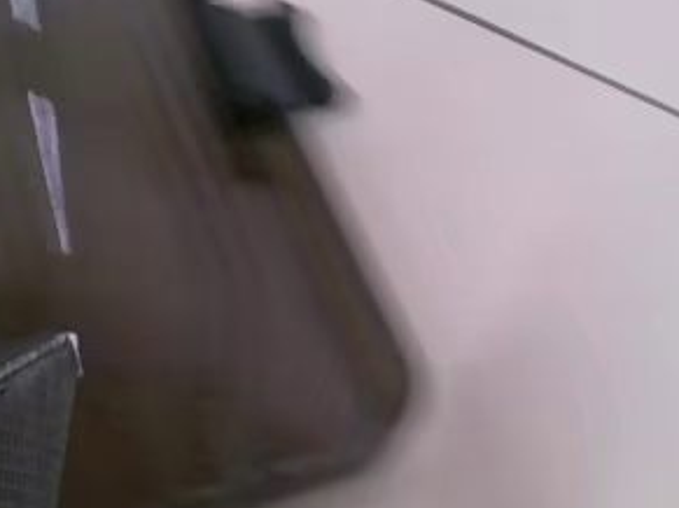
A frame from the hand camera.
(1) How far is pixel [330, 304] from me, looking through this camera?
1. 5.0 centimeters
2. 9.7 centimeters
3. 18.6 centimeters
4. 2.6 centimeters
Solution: 3.
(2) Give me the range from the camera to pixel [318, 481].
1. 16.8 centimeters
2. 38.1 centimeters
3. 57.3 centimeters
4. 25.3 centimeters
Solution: 1.
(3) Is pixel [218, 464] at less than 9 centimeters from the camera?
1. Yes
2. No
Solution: 2.
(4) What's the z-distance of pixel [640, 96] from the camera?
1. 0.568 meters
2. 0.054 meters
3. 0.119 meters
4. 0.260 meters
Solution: 4.
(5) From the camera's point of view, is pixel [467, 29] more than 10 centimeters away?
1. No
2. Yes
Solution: 2.
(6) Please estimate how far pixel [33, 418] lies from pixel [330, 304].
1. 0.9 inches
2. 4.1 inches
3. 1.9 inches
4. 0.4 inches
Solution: 2.
